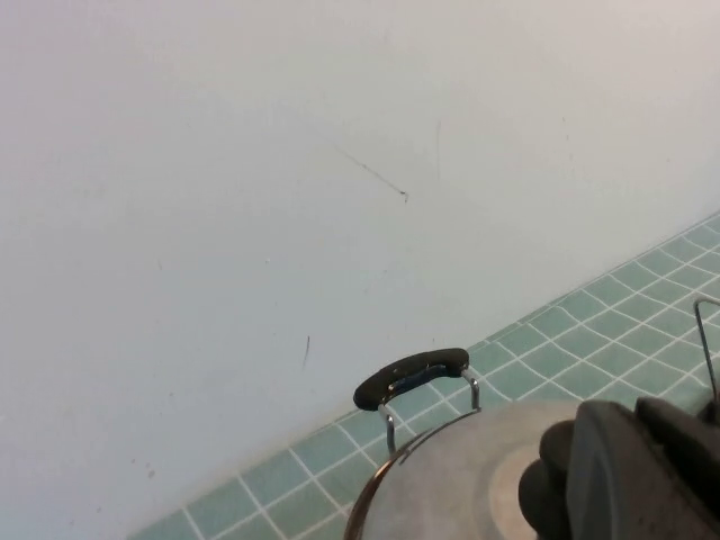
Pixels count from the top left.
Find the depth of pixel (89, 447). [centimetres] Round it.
48 centimetres.
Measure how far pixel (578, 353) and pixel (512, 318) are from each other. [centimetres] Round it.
9 centimetres.
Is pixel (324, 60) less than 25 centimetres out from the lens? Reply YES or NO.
NO.
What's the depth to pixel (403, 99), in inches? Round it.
20 inches.
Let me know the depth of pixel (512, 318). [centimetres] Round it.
69 centimetres.
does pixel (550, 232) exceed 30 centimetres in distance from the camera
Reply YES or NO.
YES.
